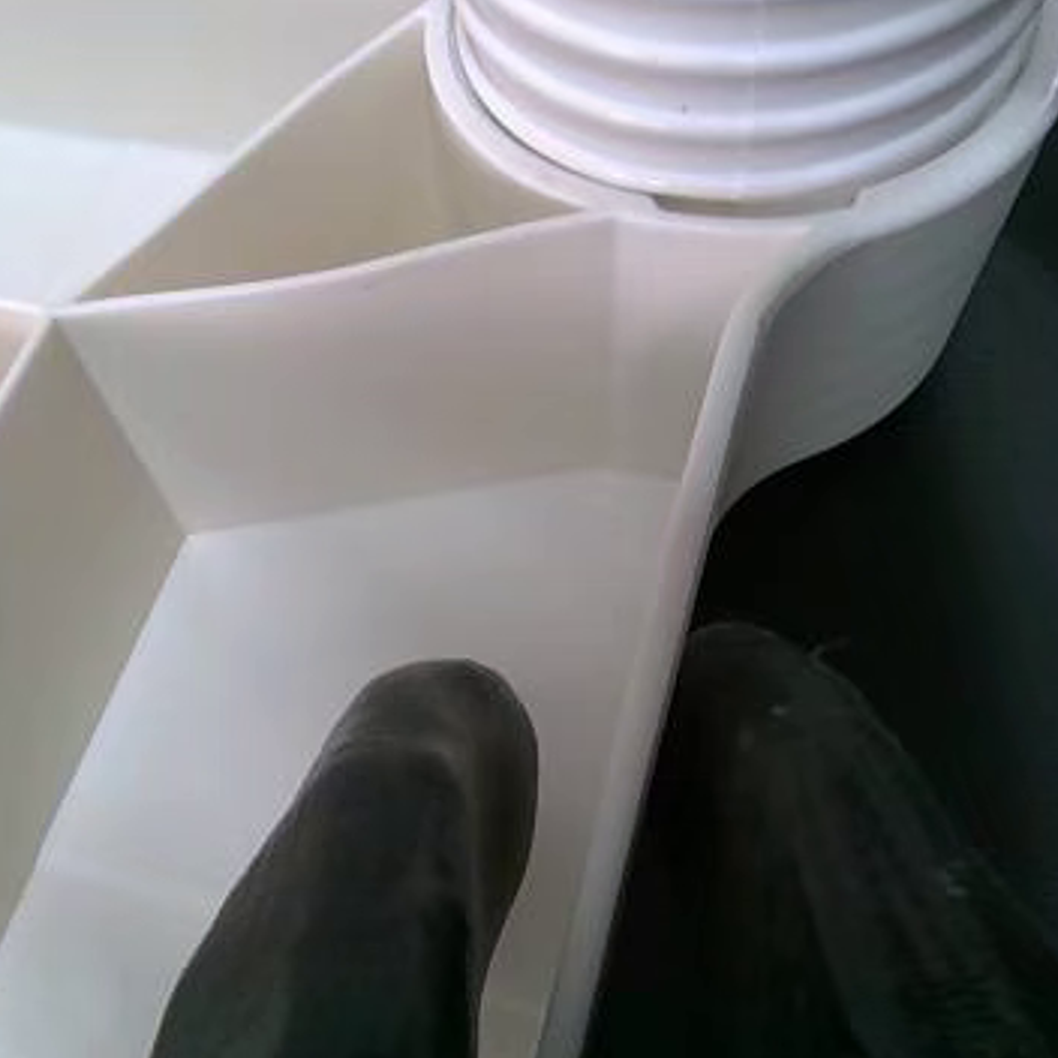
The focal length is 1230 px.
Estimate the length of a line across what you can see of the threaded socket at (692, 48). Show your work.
Real size ~ 5.1 cm
Opposite edges: (452, 48), (1020, 48)
Size in the image = 1020 - 452 = 568 px
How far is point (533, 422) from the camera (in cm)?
13.7
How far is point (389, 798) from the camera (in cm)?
7.0
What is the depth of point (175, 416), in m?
0.142
